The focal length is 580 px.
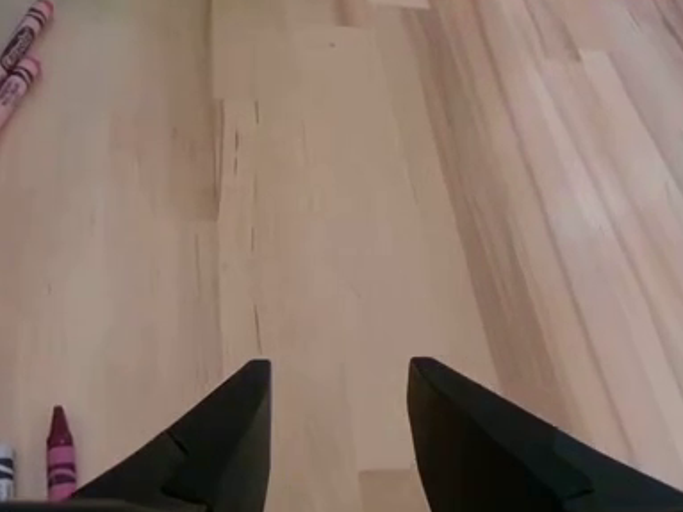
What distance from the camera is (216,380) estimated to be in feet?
0.67

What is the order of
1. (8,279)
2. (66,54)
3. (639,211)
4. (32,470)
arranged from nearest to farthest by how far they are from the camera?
(32,470) → (8,279) → (66,54) → (639,211)

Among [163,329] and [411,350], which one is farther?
[411,350]

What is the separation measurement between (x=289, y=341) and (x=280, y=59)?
0.16m

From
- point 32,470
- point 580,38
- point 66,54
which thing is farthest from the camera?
point 580,38

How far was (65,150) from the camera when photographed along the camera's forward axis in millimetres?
236

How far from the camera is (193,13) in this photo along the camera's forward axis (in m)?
0.30

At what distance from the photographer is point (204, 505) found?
0.06 m

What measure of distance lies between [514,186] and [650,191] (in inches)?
3.28

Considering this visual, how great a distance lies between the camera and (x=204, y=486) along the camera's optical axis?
0.06 m

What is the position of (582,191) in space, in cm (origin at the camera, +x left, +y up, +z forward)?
(-12.3, 3.3, 31.1)

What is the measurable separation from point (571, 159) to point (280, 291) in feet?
0.61

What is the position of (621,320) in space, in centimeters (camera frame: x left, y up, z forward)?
(-12.6, -2.9, 27.2)

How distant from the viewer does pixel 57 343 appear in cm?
19.3

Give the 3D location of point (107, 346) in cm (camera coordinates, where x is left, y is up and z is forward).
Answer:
(8.3, -3.2, 19.8)

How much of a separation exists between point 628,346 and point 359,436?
135 millimetres

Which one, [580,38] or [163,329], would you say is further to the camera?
[580,38]

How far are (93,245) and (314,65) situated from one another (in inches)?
6.09

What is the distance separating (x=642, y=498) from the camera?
0.06 metres

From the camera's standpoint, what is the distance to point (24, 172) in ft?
0.74

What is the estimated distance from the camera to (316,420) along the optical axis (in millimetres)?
206

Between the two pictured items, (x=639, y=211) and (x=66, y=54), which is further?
(x=639, y=211)

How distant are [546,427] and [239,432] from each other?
0.04m
